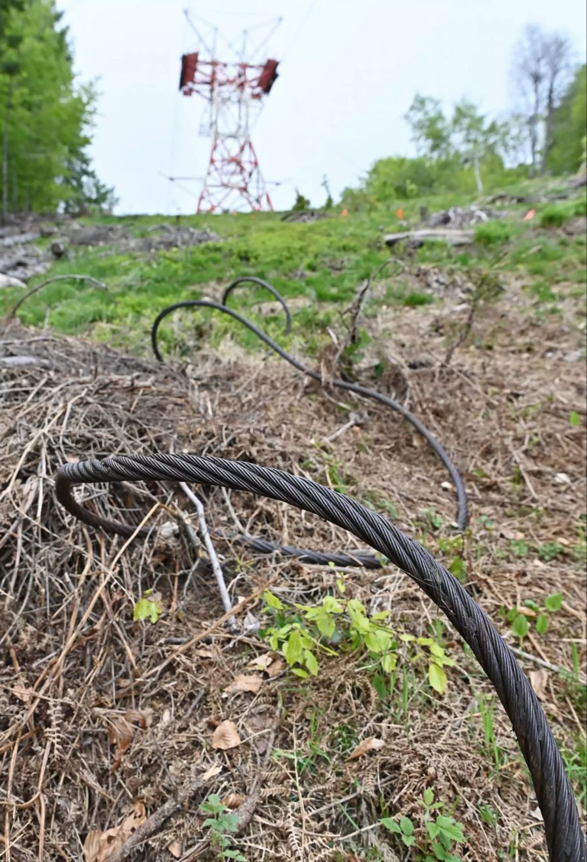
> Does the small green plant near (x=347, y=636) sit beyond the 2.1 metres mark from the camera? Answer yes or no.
no
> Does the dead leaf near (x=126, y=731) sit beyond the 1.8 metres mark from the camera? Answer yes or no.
no
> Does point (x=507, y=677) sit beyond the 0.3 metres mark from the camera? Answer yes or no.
yes
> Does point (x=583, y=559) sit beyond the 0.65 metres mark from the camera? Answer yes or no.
yes
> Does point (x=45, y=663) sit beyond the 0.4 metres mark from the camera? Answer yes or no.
yes
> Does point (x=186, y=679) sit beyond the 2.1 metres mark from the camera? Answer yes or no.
no
